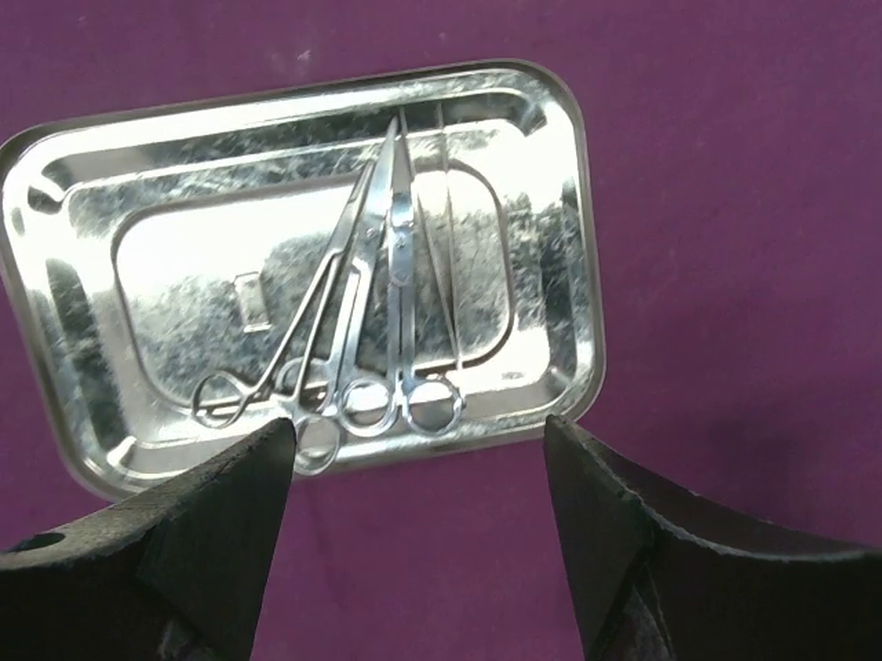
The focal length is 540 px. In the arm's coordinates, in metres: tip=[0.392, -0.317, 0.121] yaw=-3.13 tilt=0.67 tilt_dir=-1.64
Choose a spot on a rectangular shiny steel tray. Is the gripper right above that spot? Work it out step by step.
Rectangular shiny steel tray: pixel (167, 230)
Where the gripper would land: (416, 350)
Offset right in the image: about -0.107 m
Offset up in the image: about 0.053 m
Image right, in the arm's axes = (cos(yaw), sin(yaw)) = (cos(-3.13), sin(-3.13)) = (-1.000, -0.012)
Image up, in the arm's axes = (-sin(yaw), cos(yaw)) = (0.012, -1.000)
Move = offset right * image right + offset up * image up = -0.107 * (-1.000, -0.012) + 0.053 * (0.012, -1.000) = (0.108, -0.052) m
Target = tip + move = (0.392, -0.317) + (0.108, -0.052) = (0.500, -0.369) m
Distance to move = sqrt(0.108^2 + (-0.052)^2) = 0.120 m
Lined up (within 0.02 m)? 0.120 >= 0.02, so no
